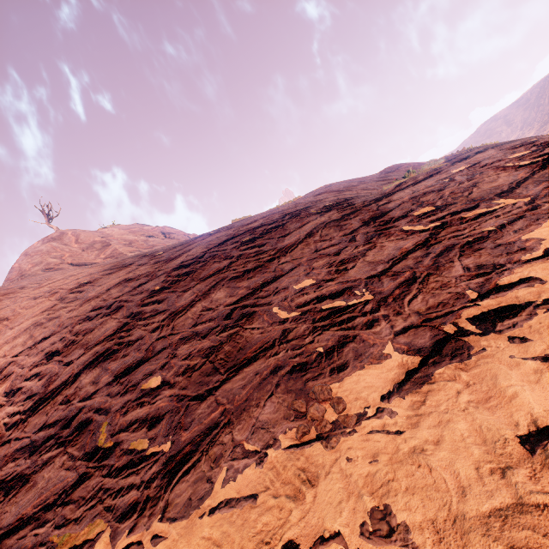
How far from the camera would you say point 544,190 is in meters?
4.22

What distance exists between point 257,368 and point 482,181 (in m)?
6.04

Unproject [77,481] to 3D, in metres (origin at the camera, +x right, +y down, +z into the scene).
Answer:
(-2.34, 2.46, 3.26)

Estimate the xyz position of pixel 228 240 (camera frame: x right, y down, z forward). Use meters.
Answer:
(-1.54, -1.14, 9.20)

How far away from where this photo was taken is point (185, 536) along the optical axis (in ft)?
6.38

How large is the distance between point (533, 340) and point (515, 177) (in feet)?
15.8

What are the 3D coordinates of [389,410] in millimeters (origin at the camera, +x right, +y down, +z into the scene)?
(880, 1045, 2109)

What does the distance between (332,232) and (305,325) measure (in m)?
3.40

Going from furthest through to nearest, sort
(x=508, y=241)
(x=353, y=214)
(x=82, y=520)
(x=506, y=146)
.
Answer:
(x=506, y=146) → (x=353, y=214) → (x=508, y=241) → (x=82, y=520)

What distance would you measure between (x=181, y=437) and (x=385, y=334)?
2.53m

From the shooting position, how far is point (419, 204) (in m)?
6.07

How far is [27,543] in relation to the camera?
2.77m

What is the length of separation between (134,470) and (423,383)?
3112mm

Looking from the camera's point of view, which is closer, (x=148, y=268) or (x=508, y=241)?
(x=508, y=241)

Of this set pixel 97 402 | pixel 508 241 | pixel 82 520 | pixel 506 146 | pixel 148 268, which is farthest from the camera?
pixel 148 268

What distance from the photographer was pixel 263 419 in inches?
105

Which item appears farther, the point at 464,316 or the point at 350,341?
the point at 350,341

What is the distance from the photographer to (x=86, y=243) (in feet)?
81.0

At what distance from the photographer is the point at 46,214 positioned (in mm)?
27281

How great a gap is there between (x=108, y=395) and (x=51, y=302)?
25.3 ft

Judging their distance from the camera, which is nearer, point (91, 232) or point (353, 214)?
point (353, 214)

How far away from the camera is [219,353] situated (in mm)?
4273

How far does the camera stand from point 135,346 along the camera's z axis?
223 inches
